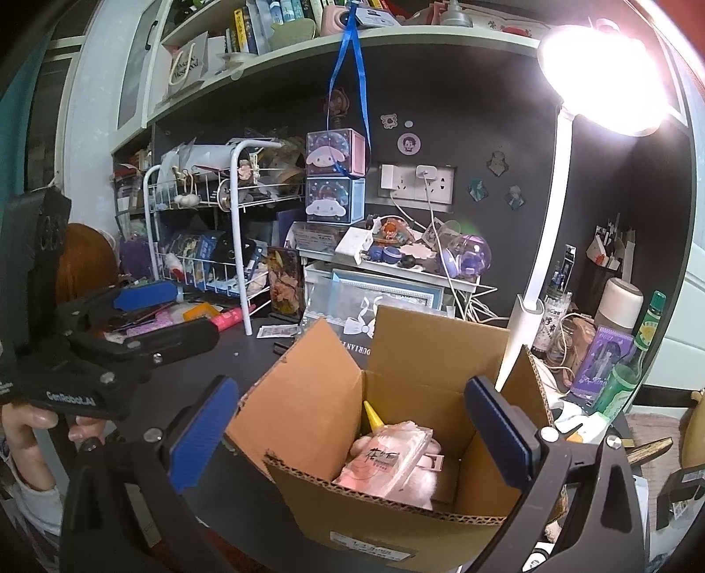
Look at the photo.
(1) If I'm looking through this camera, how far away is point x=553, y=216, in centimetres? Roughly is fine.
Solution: It's about 30 cm away.
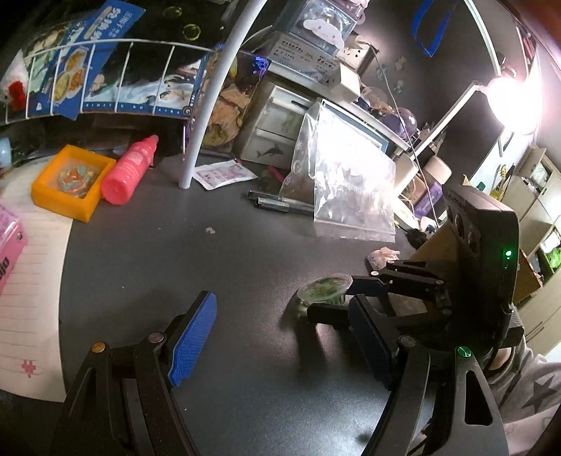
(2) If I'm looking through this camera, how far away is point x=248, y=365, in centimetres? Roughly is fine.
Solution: It's about 12 cm away.
